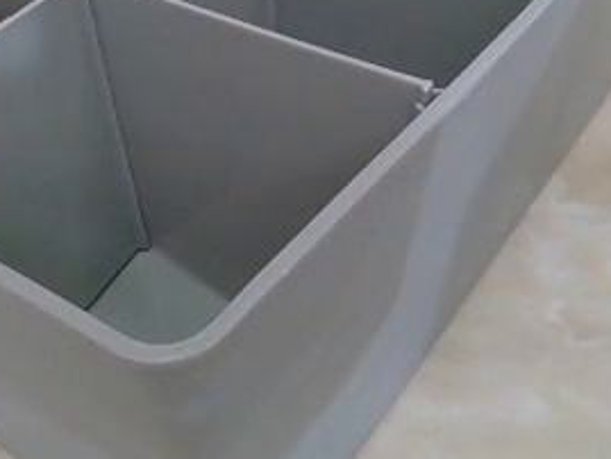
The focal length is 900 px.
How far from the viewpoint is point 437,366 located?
19.8 centimetres

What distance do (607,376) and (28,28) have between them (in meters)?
0.138

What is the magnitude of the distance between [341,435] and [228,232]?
5.2 cm

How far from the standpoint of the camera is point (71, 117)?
0.176 meters

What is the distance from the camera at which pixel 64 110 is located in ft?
0.571

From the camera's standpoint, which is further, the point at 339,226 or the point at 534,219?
the point at 534,219

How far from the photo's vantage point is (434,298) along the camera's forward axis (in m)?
0.182

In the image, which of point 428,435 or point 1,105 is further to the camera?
point 428,435

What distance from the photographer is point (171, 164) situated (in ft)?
0.616

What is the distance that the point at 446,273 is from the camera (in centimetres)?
18.1

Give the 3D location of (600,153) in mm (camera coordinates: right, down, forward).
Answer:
(78, -20, 243)

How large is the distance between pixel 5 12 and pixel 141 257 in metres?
0.066

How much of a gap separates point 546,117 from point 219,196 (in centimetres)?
7.2

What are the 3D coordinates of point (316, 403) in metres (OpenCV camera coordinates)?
(0.002, 0.028, 0.147)

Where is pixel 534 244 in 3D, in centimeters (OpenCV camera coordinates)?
(5.5, 0.4, 22.2)

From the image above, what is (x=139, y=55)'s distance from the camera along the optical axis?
16.9 centimetres

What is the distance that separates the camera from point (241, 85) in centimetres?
16.0

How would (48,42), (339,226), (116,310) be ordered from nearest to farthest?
(339,226) < (48,42) < (116,310)

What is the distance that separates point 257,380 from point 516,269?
111 millimetres

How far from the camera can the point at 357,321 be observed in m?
0.145

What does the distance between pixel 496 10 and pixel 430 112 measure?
0.068 meters

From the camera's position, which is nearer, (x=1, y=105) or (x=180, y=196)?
(x=1, y=105)

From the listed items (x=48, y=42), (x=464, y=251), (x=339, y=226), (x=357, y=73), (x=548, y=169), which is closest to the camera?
(x=339, y=226)
